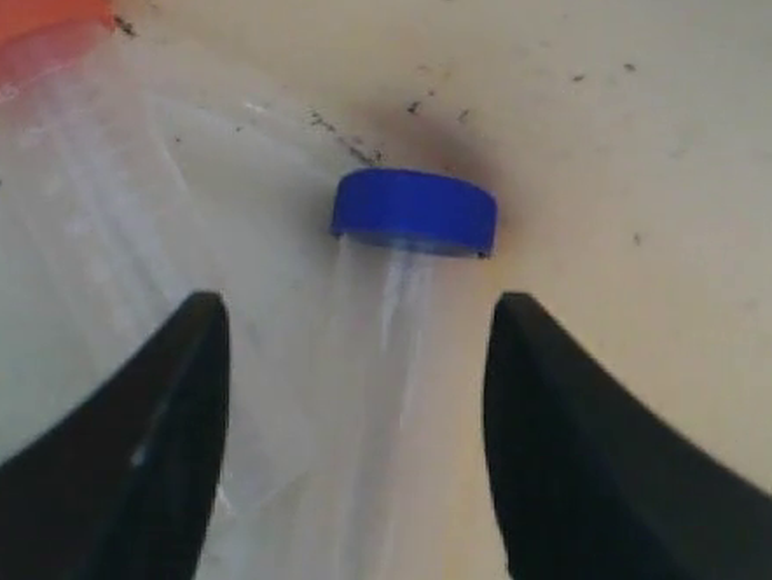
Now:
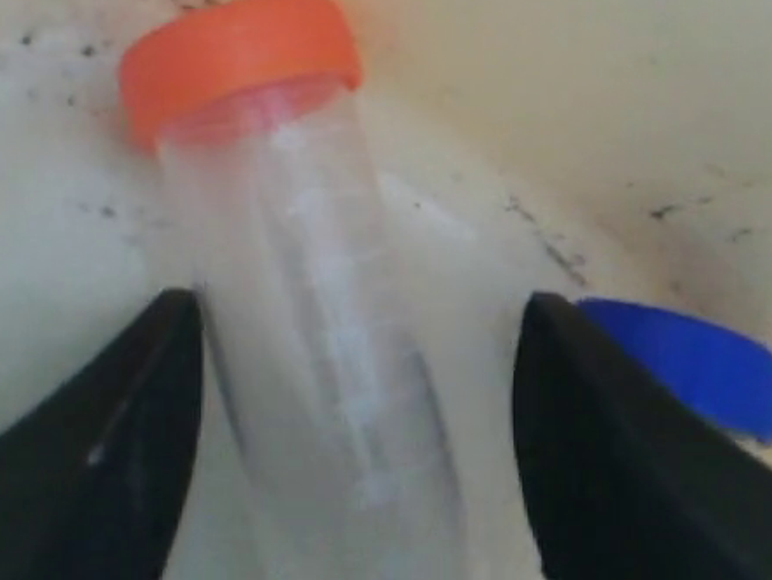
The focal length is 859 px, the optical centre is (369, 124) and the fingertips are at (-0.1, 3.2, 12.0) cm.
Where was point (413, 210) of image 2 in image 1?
[235, 134]
